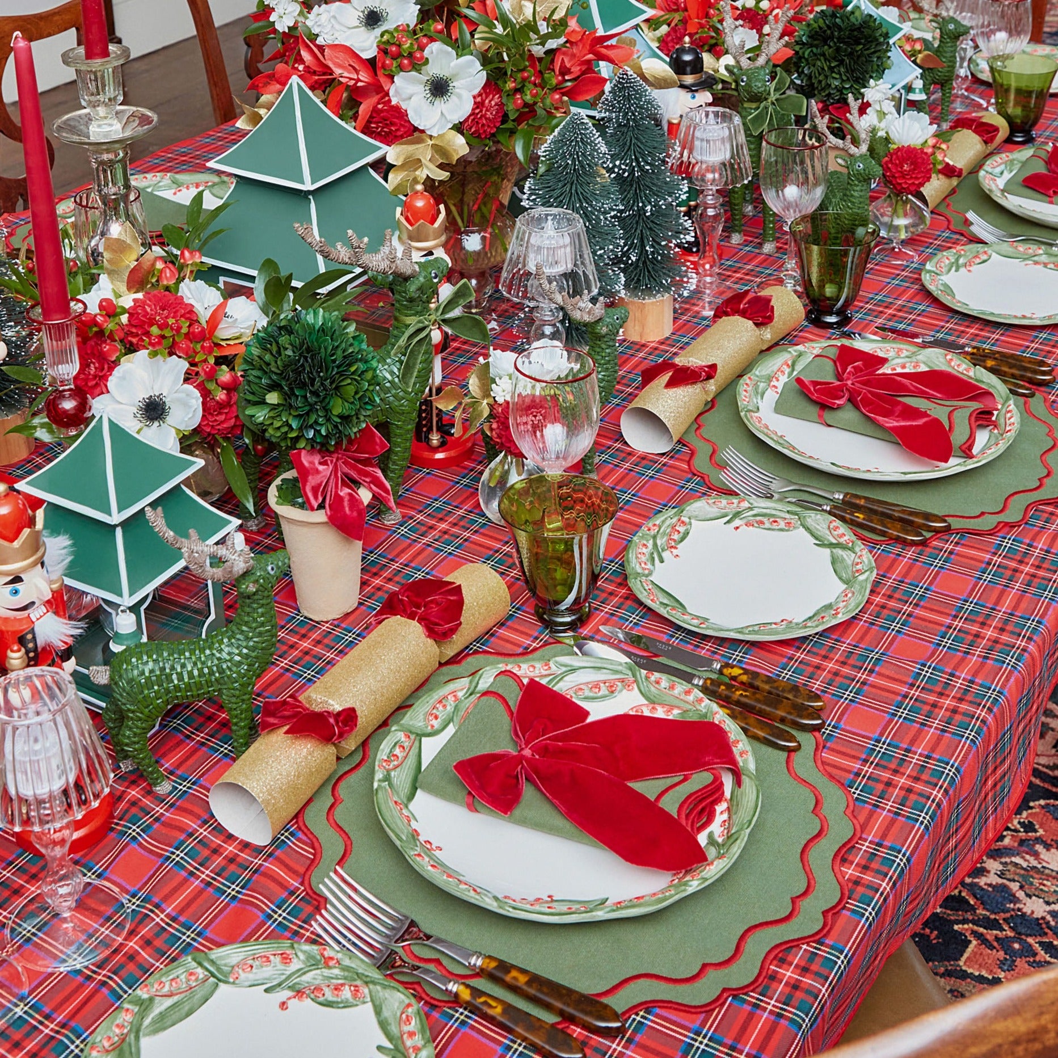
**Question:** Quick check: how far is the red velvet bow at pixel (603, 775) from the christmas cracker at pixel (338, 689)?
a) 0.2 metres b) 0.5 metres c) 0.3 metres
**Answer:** a

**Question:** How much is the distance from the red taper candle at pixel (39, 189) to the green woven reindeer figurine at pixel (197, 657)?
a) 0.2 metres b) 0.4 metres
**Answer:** b

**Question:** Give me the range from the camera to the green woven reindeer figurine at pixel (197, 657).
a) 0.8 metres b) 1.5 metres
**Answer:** b

